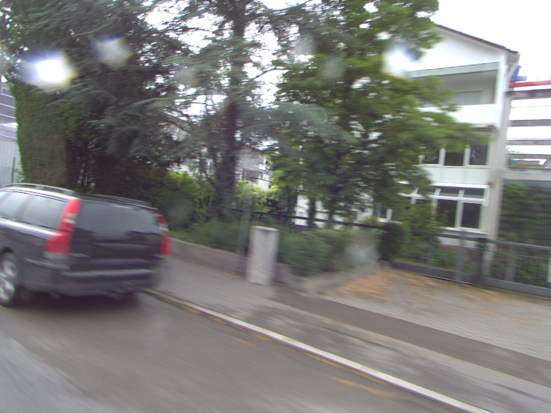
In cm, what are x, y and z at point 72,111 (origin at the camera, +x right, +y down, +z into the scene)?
(-600, -269, 1028)

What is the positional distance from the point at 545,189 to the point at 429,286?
17.9 feet

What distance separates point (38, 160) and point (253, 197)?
510 inches

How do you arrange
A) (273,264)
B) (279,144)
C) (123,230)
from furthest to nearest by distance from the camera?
1. (273,264)
2. (279,144)
3. (123,230)

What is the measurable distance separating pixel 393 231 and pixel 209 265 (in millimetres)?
6065

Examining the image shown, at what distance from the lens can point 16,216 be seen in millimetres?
4487

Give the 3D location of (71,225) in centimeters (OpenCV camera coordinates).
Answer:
(-236, 21, 400)

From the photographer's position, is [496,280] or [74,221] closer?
[74,221]

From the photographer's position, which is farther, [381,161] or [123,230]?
[381,161]

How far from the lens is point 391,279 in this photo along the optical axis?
30.2 feet

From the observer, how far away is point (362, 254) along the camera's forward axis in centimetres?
879

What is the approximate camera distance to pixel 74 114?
10141 millimetres

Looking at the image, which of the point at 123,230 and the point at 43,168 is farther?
the point at 43,168

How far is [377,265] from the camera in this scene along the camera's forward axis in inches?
391

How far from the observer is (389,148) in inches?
345

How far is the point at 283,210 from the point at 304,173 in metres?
13.9

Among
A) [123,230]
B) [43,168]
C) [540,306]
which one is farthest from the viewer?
[43,168]

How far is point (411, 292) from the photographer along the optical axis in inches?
311

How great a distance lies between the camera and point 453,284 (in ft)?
32.0

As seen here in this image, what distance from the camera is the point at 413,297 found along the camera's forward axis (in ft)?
24.1

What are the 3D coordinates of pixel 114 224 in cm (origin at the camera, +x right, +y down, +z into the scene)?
(-239, 27, 512)

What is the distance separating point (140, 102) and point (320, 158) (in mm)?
5051

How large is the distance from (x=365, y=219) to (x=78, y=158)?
1353cm
